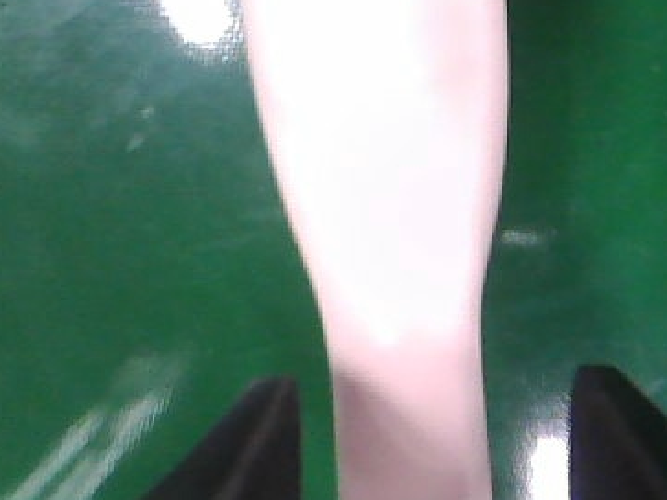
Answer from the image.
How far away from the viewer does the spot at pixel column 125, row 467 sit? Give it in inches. 8.9
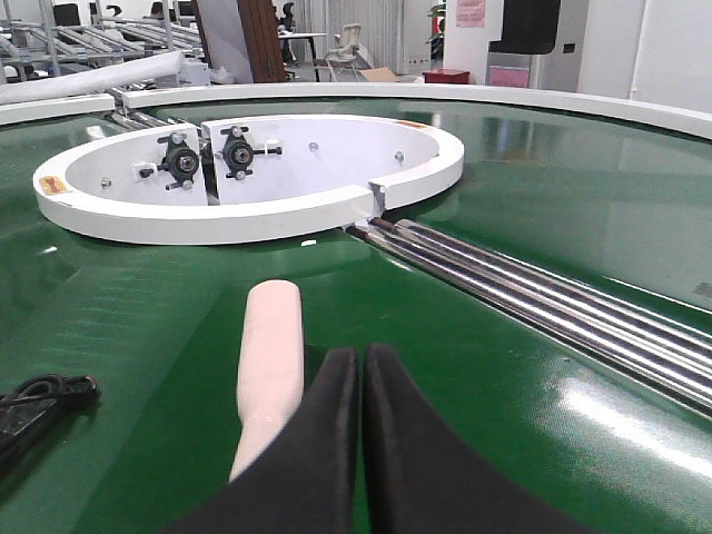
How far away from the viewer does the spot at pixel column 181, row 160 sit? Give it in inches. 40.1
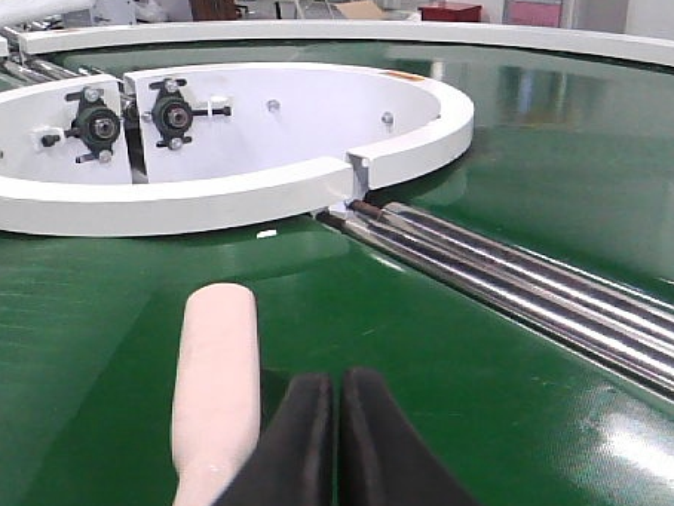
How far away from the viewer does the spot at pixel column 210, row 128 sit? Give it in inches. 44.4
